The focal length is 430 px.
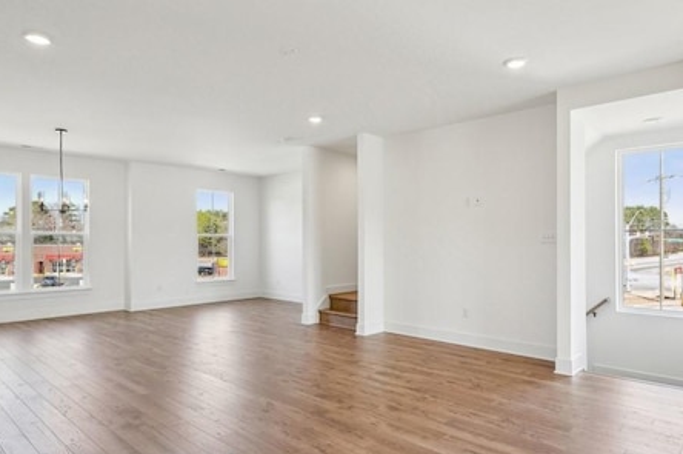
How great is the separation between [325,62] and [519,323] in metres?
3.44

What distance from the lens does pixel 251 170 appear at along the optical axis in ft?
30.0

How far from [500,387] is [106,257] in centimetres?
723

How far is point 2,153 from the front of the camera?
7.04 metres

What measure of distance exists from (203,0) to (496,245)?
12.5 ft

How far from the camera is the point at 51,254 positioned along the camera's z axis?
746cm

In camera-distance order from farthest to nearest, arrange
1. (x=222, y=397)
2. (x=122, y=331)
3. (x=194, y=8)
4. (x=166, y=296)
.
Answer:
(x=166, y=296)
(x=122, y=331)
(x=222, y=397)
(x=194, y=8)

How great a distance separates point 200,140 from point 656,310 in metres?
6.60

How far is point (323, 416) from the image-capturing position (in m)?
3.09

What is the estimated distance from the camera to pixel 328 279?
723cm

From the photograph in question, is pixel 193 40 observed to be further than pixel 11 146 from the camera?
No

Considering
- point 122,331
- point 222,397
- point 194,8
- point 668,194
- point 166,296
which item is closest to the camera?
point 194,8

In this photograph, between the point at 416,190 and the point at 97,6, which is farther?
the point at 416,190

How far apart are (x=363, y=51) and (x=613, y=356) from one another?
16.7ft

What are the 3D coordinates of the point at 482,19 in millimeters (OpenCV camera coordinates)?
(925, -1343, 2835)

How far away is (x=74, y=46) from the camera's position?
334 centimetres

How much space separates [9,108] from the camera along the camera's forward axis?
492 centimetres

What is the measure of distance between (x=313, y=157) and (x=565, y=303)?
4377mm

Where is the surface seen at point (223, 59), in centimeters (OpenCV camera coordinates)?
(-92, -131, 353)

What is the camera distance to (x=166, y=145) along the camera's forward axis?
268 inches

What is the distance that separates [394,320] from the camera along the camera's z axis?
19.7 feet

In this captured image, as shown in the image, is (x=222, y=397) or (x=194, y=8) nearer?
(x=194, y=8)

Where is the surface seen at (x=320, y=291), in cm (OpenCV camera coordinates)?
(-33, 108, 703)
